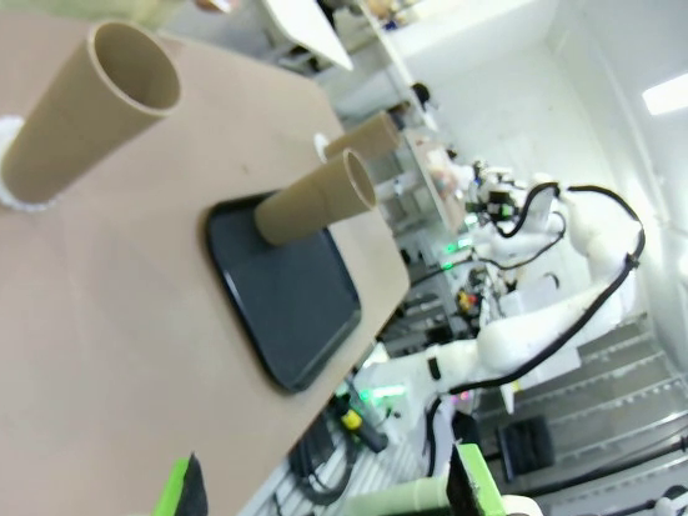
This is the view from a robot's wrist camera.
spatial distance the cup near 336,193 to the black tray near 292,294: 17.1 cm
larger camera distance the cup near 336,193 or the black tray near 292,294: the black tray
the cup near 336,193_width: 7.1 cm
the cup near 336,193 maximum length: 17.1 cm
